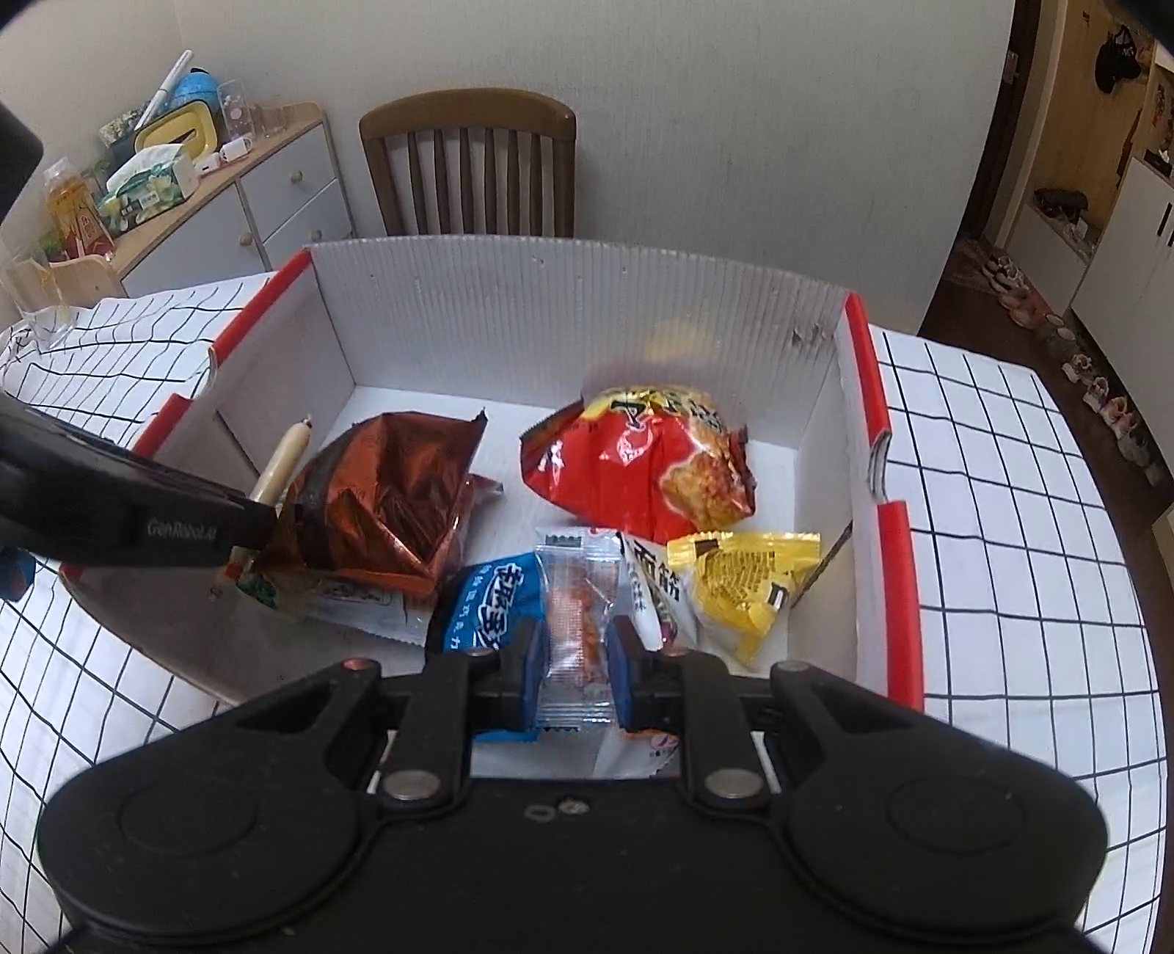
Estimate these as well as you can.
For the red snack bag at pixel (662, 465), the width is 2.4 in.
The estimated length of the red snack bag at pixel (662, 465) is 3.5 in.
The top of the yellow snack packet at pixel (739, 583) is 2.2 in above the work surface.
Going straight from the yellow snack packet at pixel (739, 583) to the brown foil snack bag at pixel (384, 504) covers 5.1 in.
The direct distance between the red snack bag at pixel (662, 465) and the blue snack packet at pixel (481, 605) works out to 3.5 in.
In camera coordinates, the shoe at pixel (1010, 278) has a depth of 67.8 in.
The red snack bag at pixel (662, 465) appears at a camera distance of 8.6 in.
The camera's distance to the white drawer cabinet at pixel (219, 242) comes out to 25.0 in.
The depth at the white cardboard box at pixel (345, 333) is 11.4 in.
